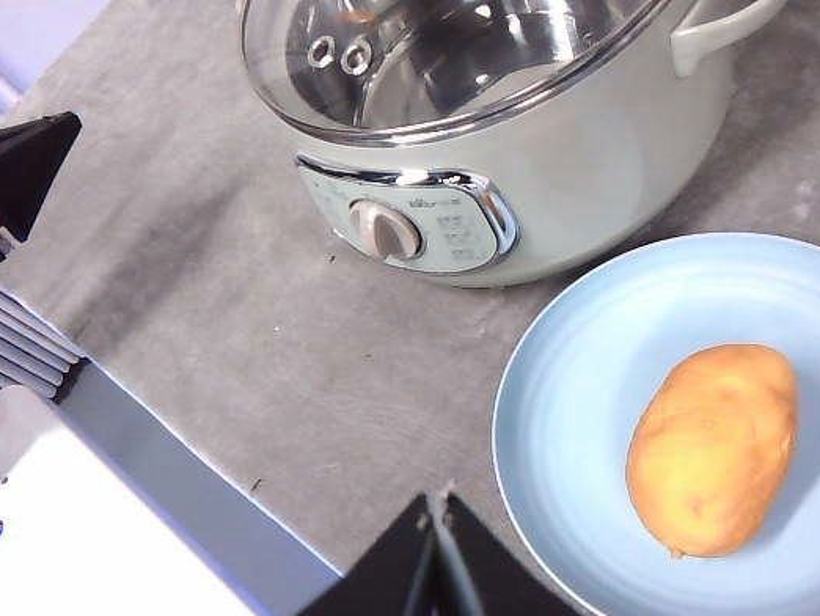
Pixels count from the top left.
Imagine walking toward the camera from a point far beyond both objects along its line of sight. Which would you reach first, the lid at <363, 71> or the potato at <712, 447>?
The lid
From the camera's view, does putting your hand on the left side of the lid at <363, 71> and pushing move the lid at <363, 71> toward the potato at <712, 447>?
Yes
By the rule that equal-sized things look smaller with distance, which of two equal-sized objects at these positions would seem smallest, the lid at <363, 71> or the potato at <712, 447>?
The lid
With only leftward moves allowed in the camera's view, which of the potato at <712, 447> or the knob at <387, 234> should be moved to close the gap between them?
The potato
If the knob at <387, 234> and the potato at <712, 447> were each packed in a box cut exactly to size, which box would the knob at <387, 234> go into, the bigger box or the smaller box?
The smaller box
